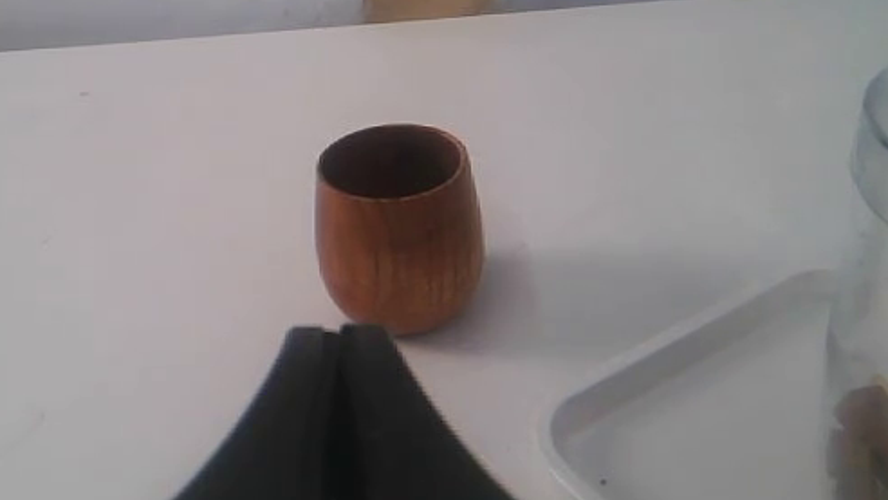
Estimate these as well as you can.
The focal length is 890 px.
### please estimate depth for the wooden cup
(Unit: millimetres) Format: JSON
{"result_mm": 359}

### is the wooden cup thinner than 57 mm across
Format: JSON
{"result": false}

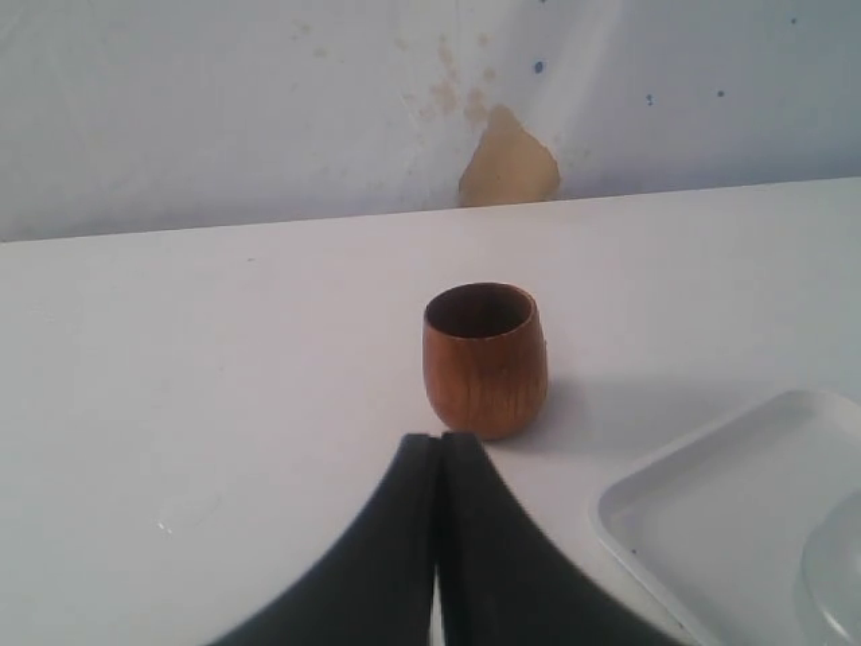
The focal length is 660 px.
### please estimate depth for the wooden cup
(Unit: millimetres) Format: JSON
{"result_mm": 360}

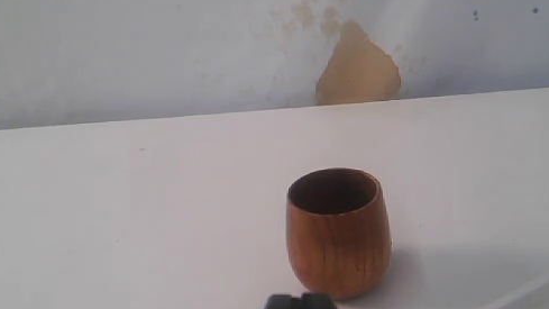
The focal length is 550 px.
### please estimate depth for the wooden cup
(Unit: millimetres) Format: JSON
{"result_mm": 359}

